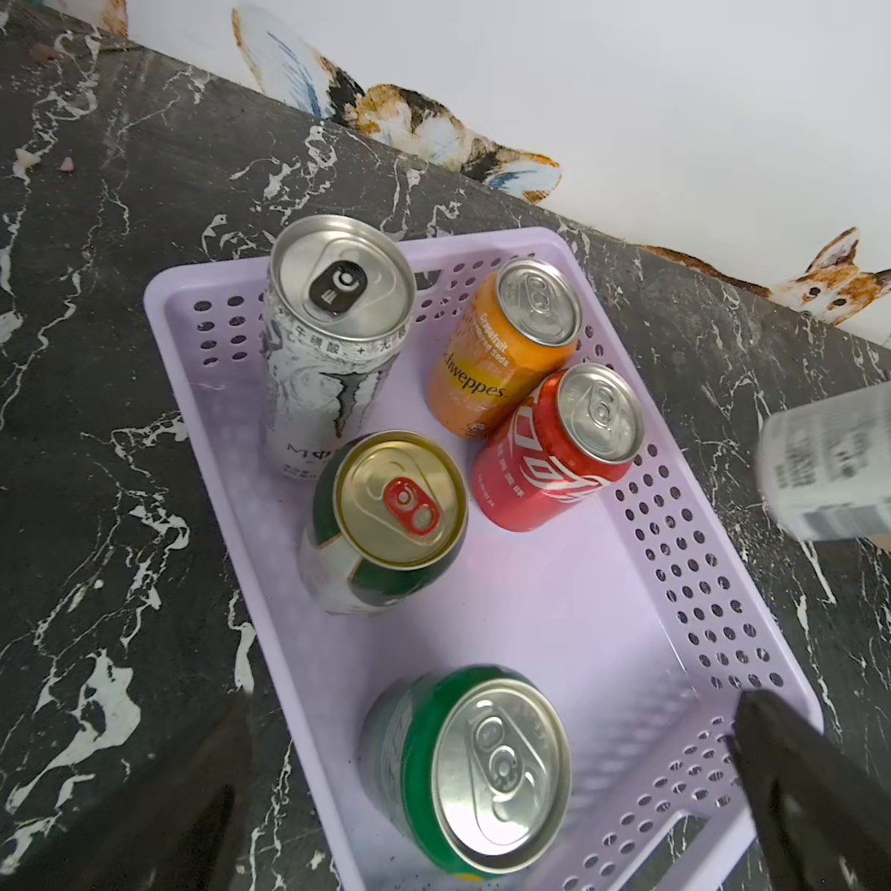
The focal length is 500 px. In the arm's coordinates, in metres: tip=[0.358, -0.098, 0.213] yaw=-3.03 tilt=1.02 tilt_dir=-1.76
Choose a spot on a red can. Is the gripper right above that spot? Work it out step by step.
Red can: pixel (565, 447)
Where the gripper would land: (335, 715)
Error right in the picture ≈ 0.079 m
Error up in the picture ≈ 0.112 m
Picture right, in the arm's axes = (cos(yaw), sin(yaw)) = (cos(-3.03), sin(-3.03)) = (-0.994, -0.111)
Picture up, in the arm's axes = (-sin(yaw), cos(yaw)) = (0.111, -0.994)
Move = error right × picture right + error up × picture up = 0.079 × (-0.994, -0.111) + 0.112 × (0.111, -0.994) = (-0.066, -0.120) m
Target = tip + move = (0.358, -0.098) + (-0.066, -0.120) = (0.292, -0.218) m
Distance to move = √((-0.066)² + (-0.120)²) = 0.137 m
Lined up (within 0.02 m)? 0.137 ≥ 0.02, so no
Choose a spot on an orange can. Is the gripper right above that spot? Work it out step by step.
Orange can: pixel (515, 335)
Where the gripper would land: (335, 715)
Error right in the picture ≈ 0.050 m
Error up in the picture ≈ 0.165 m
Picture right, in the arm's axes = (cos(yaw), sin(yaw)) = (cos(-3.03), sin(-3.03)) = (-0.994, -0.111)
Picture up, in the arm's axes = (-sin(yaw), cos(yaw)) = (0.111, -0.994)
Move = error right × picture right + error up × picture up = 0.050 × (-0.994, -0.111) + 0.165 × (0.111, -0.994) = (-0.031, -0.170) m
Target = tip + move = (0.358, -0.098) + (-0.031, -0.170) = (0.327, -0.268) m
Distance to move = √((-0.031)² + (-0.170)²) = 0.173 m
Lined up (within 0.02 m)? 0.173 ≥ 0.02, so no
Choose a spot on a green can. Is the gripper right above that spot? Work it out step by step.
Green can: pixel (387, 527)
Where the gripper would land: (335, 715)
Error right in the picture ≈ -0.007 m (measured in the arm's xy plane; from this camera angle, the point appears right of the landing spot)
Error up in the picture ≈ 0.061 m
Picture right, in the arm's axes = (cos(yaw), sin(yaw)) = (cos(-3.03), sin(-3.03)) = (-0.994, -0.111)
Picture up, in the arm's axes = (-sin(yaw), cos(yaw)) = (0.111, -0.994)
Move = error right × picture right + error up × picture up = -0.007 × (-0.994, -0.111) + 0.061 × (0.111, -0.994) = (0.014, -0.060) m
Target = tip + move = (0.358, -0.098) + (0.014, -0.060) = (0.372, -0.158) m
Distance to move = √(0.014² + (-0.060)²) = 0.062 m
Lined up (within 0.02 m)? 0.062 ≥ 0.02, so no
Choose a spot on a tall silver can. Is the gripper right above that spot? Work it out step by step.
Tall silver can: pixel (342, 276)
Where the gripper would land: (335, 715)
Error right in the picture ≈ -0.041 m
Error up in the picture ≈ 0.139 m
Picture right, in the arm's axes = (cos(yaw), sin(yaw)) = (cos(-3.03), sin(-3.03)) = (-0.994, -0.111)
Picture up, in the arm's axes = (-sin(yaw), cos(yaw)) = (0.111, -0.994)
Move = error right × picture right + error up × picture up = -0.041 × (-0.994, -0.111) + 0.139 × (0.111, -0.994) = (0.056, -0.134) m
Target = tip + move = (0.358, -0.098) + (0.056, -0.134) = (0.414, -0.232) m
Distance to move = √(0.056² + (-0.134)²) = 0.145 m
Lined up (within 0.02 m)? 0.145 ≥ 0.02, so no
